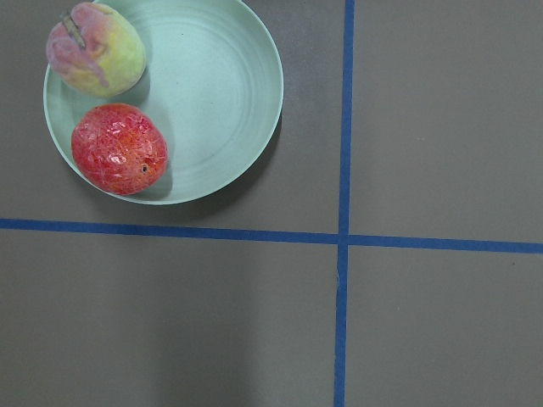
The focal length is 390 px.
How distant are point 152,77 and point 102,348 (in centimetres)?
27.2

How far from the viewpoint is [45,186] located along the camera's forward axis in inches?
15.39

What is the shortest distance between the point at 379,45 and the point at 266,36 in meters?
0.12

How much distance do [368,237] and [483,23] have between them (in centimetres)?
26.2

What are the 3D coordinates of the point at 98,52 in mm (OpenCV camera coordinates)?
(-148, -128, 334)

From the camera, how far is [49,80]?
377 millimetres

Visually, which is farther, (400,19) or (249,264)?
(400,19)

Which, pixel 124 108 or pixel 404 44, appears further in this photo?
pixel 404 44

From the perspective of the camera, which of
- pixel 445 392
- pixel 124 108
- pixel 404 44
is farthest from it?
pixel 404 44

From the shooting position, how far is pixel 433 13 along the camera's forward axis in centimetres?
41.6

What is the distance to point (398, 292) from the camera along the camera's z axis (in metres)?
0.38

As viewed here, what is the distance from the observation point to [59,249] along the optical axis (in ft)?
1.26

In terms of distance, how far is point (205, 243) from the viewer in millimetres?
385

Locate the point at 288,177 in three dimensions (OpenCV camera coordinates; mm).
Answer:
(17, -24, 393)

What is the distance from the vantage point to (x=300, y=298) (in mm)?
378

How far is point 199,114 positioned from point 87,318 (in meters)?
0.23

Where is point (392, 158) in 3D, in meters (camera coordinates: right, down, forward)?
(0.122, -0.044, 0.396)

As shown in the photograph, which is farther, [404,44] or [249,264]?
[404,44]

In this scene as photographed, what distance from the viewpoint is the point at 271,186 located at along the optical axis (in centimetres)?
39.2

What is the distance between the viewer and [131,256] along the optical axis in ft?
1.26

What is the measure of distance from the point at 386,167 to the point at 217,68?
200 millimetres

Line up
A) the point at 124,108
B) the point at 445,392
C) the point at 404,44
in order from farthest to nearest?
the point at 404,44 > the point at 445,392 > the point at 124,108

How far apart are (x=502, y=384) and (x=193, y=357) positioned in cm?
29.4
